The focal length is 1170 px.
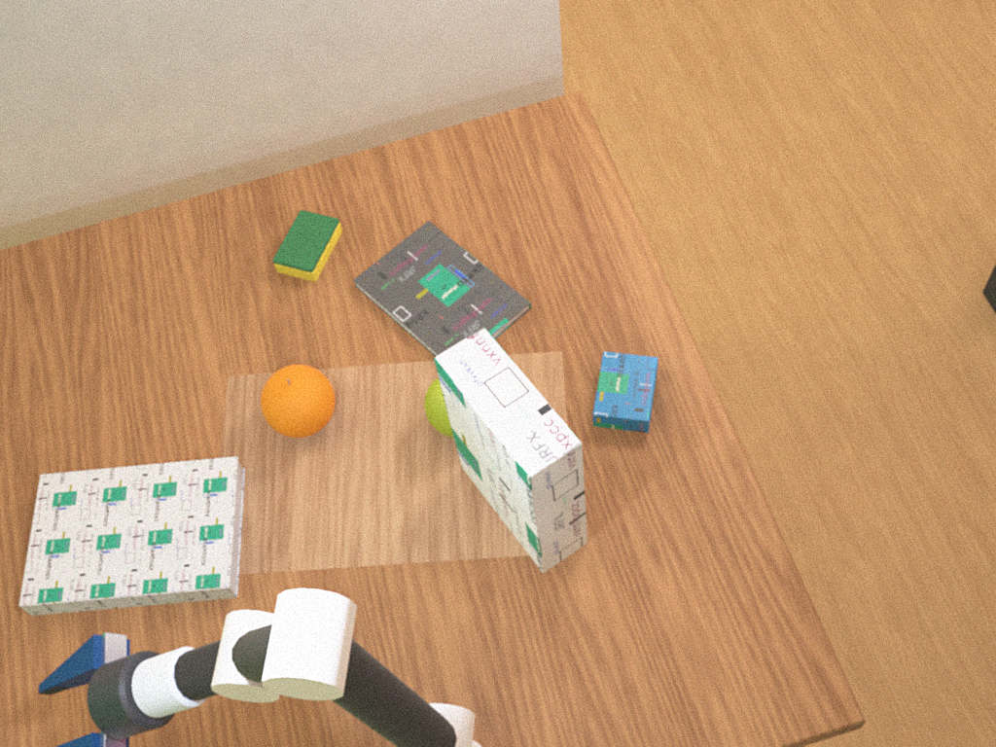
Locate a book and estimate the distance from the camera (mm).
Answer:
(135,537), 1276 mm

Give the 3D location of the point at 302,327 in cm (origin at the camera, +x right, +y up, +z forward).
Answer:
(-24.1, 5.7, 143.8)

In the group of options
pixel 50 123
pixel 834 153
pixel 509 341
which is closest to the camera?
pixel 509 341

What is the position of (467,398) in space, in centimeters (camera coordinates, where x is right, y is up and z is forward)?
(-2.9, -2.3, 109.4)

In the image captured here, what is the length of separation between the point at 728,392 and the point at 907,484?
0.373 metres

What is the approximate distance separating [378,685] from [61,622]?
56.7 centimetres

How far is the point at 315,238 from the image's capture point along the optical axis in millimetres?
1475

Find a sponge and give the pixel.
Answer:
(307,245)

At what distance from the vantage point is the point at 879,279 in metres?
2.400

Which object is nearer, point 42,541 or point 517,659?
point 517,659

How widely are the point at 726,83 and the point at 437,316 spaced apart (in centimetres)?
155.8

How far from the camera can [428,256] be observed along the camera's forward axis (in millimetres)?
1461

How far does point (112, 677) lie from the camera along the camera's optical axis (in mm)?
1001

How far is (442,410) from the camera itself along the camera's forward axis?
1.289 metres

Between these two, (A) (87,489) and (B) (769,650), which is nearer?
(B) (769,650)

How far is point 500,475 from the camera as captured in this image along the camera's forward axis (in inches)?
45.38

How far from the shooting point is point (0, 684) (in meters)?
1.235

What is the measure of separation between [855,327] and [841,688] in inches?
51.63

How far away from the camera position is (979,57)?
8.815 ft
